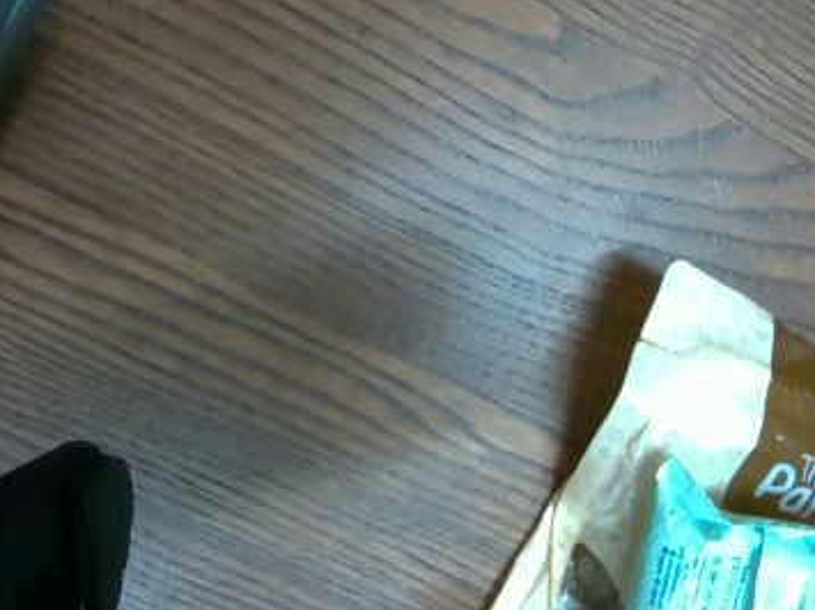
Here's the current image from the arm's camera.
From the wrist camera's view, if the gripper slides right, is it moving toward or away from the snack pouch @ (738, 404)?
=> Toward
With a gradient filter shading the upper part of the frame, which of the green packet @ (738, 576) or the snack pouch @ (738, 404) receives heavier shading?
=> The snack pouch
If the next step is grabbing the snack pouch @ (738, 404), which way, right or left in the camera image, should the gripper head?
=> Right
